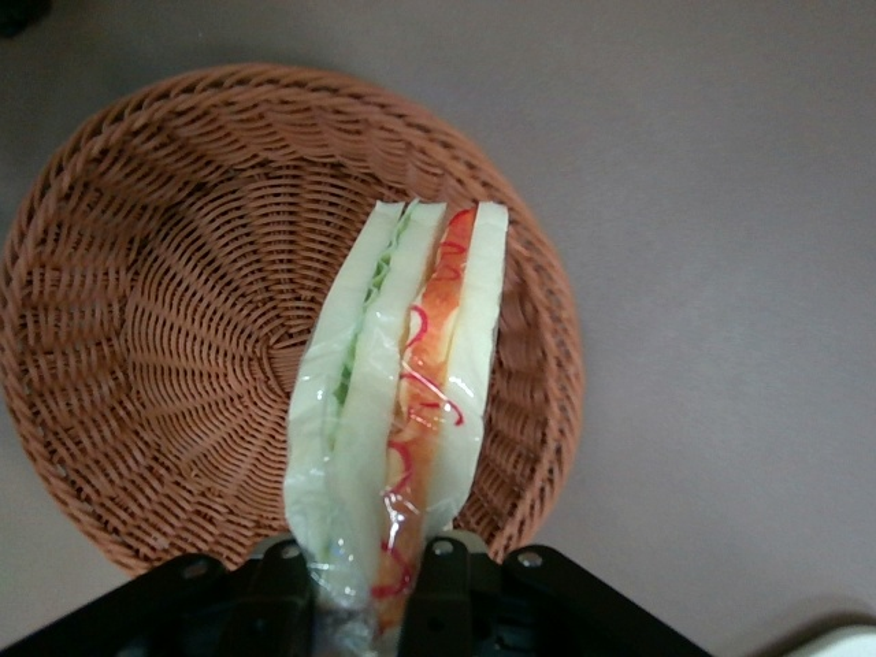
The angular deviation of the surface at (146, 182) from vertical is 30 deg.
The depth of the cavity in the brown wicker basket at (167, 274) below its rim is 43 mm.
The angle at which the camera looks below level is 76 deg.
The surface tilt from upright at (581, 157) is 90 deg.
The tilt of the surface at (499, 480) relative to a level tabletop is 57 deg.
